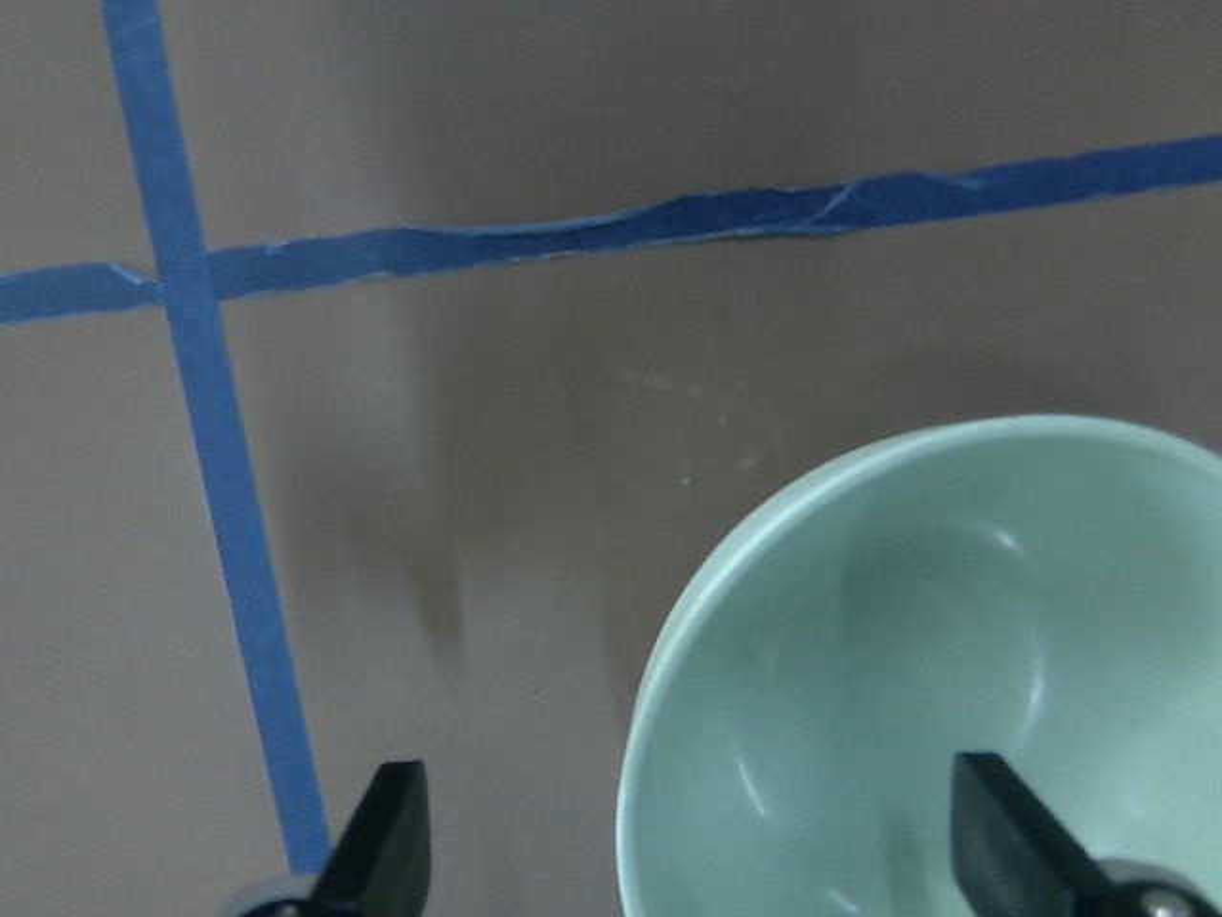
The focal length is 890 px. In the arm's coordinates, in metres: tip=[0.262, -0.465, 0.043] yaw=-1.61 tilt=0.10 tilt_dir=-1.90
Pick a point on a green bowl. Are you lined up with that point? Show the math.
Green bowl: pixel (990, 583)
Spot straight below the gripper: (676, 756)
Gap right in the picture ~ 0.071 m
Gap up in the picture ~ 0.025 m
Picture right, in the arm's axes = (cos(yaw), sin(yaw)) = (cos(-1.61), sin(-1.61)) = (-0.039, -0.999)
Picture up, in the arm's axes = (-sin(yaw), cos(yaw)) = (0.999, -0.039)
Move = gap right * picture right + gap up * picture up = 0.071 * (-0.039, -0.999) + 0.025 * (0.999, -0.039) = (0.022, -0.072) m
New position = tip + move = (0.262, -0.465) + (0.022, -0.072) = (0.284, -0.537) m
Distance to move = sqrt(0.022**2 + (-0.072)**2) = 0.075 m
Lined up (within 0.02 m)? 0.075 >= 0.02, so no
